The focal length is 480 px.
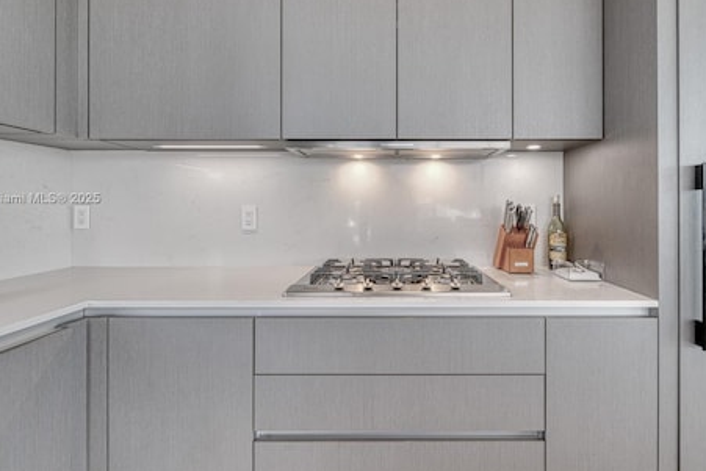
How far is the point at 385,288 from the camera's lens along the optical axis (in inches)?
57.9

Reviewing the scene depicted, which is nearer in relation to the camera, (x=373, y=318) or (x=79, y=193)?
(x=373, y=318)

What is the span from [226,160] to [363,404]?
119 cm

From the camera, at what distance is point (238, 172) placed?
2.07m

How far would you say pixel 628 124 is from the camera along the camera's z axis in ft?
4.56

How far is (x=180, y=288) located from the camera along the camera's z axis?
1.61 meters

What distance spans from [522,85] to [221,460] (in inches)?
59.2

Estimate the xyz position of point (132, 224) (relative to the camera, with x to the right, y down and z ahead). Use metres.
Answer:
(-0.92, -0.06, 2.12)

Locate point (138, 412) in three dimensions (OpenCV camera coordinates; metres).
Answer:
(-0.60, 0.50, 1.47)

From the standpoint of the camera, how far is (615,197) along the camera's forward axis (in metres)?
1.50

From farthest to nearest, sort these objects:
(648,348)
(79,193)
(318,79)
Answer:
(79,193)
(318,79)
(648,348)

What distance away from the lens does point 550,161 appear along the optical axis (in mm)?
1947

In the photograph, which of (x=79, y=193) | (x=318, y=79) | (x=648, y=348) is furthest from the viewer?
(x=79, y=193)

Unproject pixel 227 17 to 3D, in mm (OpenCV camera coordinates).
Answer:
(-423, -748, 1628)

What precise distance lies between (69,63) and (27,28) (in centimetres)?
19

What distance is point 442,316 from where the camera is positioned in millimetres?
1367

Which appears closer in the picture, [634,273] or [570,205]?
[634,273]

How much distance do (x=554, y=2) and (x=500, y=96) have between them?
377 millimetres

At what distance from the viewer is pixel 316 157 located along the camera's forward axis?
1995mm

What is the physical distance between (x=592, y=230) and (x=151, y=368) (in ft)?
5.01

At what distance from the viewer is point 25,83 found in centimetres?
149

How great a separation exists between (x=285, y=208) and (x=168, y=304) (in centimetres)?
74

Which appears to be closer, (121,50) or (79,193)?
(121,50)
